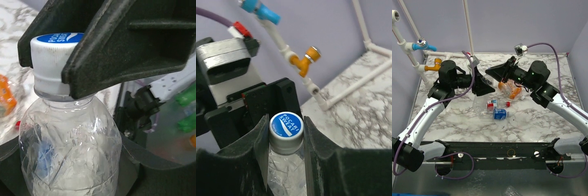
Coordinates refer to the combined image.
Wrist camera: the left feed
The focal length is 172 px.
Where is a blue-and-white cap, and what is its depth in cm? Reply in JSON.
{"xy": [54, 52], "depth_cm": 6.5}
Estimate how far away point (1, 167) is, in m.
0.073
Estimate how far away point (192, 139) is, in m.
0.688
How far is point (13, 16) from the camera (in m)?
0.637
